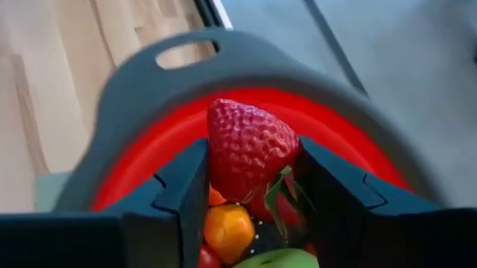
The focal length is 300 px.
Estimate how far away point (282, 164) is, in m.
0.095
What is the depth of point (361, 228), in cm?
6.0
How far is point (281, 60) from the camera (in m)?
0.163
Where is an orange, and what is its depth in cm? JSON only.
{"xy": [229, 228], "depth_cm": 16.2}
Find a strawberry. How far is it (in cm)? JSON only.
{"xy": [253, 142], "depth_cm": 9.5}
